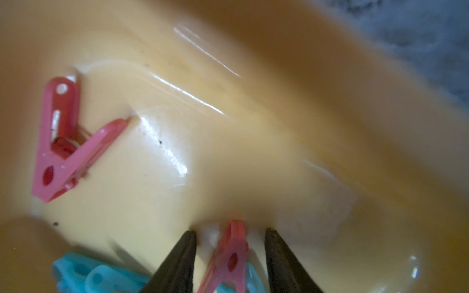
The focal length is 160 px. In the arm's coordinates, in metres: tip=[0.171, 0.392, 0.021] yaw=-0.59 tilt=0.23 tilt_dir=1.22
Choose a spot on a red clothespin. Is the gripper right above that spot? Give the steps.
Red clothespin: at (233, 257)
Where the gripper would land: (232, 239)
Error right in the picture ≈ 0.001 m
Error up in the picture ≈ -0.002 m
Picture right, in the arm's axes = (cos(yaw), sin(yaw)) = (cos(-0.59), sin(-0.59)) = (0.831, -0.556)
Picture up, in the arm's axes = (-sin(yaw), cos(yaw)) = (0.556, 0.831)
Move = error right × picture right + error up × picture up = 0.001 × (0.831, -0.556) + (-0.002) × (0.556, 0.831) = (0.000, -0.002) m
Goal = tip + move = (0.171, 0.392) + (0.000, -0.002) = (0.171, 0.390) m
Length of the move = √(0.000² + (-0.002)²) = 0.002 m
Lined up (within 0.02 m)? 0.002 < 0.02, so yes
